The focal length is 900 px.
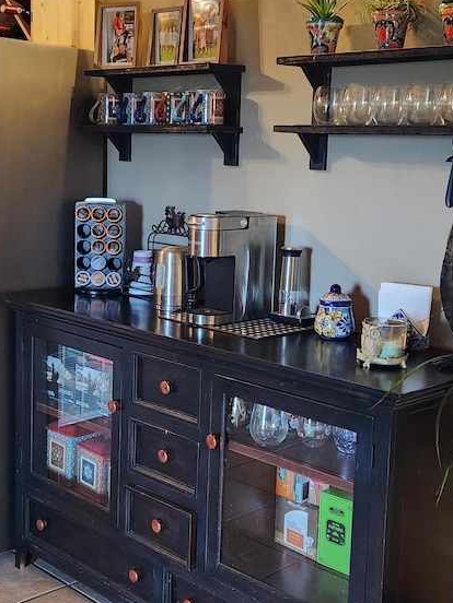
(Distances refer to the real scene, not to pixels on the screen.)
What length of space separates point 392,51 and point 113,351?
1.10 meters

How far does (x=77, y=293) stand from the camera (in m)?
3.00

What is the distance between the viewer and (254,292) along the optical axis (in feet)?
8.68

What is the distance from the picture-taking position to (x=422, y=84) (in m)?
2.28

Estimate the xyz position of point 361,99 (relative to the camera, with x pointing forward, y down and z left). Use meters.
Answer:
(2.35, -0.52, -0.35)

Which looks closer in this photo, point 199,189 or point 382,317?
point 382,317

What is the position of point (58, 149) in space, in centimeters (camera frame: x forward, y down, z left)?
(305, -52, 57)

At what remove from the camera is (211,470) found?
232 cm

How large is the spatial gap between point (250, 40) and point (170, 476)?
1.34 meters

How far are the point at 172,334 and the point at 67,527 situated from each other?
2.71 feet

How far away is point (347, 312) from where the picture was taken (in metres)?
2.40

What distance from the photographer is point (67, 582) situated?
289cm

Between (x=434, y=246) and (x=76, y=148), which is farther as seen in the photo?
(x=76, y=148)

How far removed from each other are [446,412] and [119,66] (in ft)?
5.44

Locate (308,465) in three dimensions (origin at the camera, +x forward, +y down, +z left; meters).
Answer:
(2.17, 0.39, -0.19)

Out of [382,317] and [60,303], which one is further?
[60,303]

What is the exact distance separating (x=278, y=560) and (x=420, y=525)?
1.28 ft

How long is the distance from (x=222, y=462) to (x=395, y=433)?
0.53 metres

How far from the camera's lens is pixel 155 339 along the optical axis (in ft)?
7.90

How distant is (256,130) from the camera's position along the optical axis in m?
2.79

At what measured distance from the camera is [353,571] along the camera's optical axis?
80.0 inches
